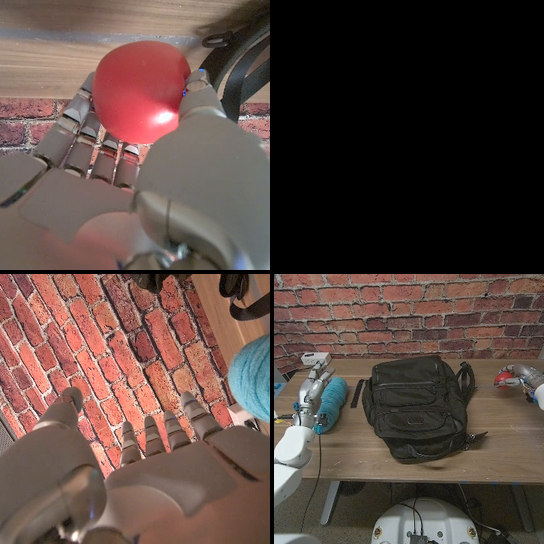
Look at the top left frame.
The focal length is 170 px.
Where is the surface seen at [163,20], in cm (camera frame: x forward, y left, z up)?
(20.1, -3.1, 12.1)

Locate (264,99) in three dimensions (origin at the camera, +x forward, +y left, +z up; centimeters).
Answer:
(53.1, -36.7, 9.3)

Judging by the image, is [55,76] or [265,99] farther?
[265,99]

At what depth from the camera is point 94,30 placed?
8.03 inches

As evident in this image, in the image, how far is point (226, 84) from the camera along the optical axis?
0.250 metres

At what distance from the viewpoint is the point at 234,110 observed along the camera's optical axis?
0.853 feet

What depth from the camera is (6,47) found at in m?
0.218

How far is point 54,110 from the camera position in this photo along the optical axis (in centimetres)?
44.3

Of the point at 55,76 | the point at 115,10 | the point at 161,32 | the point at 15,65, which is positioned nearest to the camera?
the point at 115,10

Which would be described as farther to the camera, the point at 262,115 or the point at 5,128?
the point at 262,115

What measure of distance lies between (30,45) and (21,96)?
0.768 feet

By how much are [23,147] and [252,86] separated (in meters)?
0.515

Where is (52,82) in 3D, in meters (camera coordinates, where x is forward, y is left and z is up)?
(0.332, 0.173, 0.102)

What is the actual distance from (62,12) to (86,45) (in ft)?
0.187

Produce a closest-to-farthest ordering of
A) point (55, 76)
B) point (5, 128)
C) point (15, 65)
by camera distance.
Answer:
point (15, 65) < point (55, 76) < point (5, 128)

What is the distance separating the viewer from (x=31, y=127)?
0.431 metres

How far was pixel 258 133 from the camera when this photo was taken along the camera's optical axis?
1.835ft

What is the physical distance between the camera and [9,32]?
0.192 meters

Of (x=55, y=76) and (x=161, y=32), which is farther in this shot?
(x=55, y=76)

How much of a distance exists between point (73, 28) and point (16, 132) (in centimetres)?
35.9

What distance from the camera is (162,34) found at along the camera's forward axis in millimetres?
224

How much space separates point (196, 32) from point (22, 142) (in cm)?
46.1

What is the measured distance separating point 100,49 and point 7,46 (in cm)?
13.0
